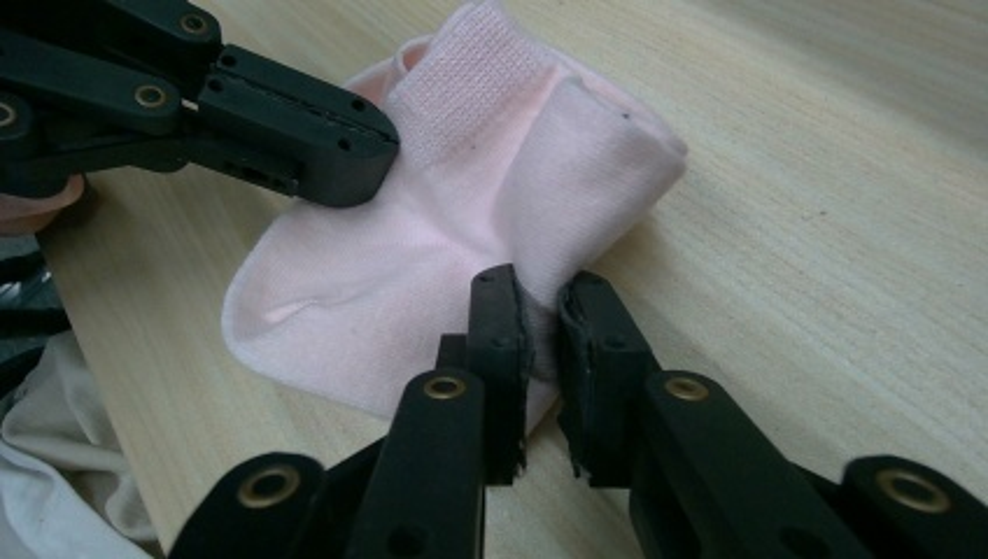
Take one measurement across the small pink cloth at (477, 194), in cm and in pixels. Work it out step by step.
Real span ~ 7.3 cm
Opposite edges: (355, 404), (560, 54)
Apparent span = sqrt((560 - 355)**2 + (404 - 54)**2) = 406 px
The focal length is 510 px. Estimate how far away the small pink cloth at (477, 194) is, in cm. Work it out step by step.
Depth = focal length * real span / apparent span = 510 * 7.3 / 406 = 9.2 cm
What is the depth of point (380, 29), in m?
0.170
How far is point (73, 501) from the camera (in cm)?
17.0
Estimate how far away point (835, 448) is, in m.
0.093
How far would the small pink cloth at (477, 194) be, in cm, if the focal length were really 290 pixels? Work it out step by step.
Depth = focal length * real span / apparent span = 290 * 7.3 / 406 = 5.2 cm
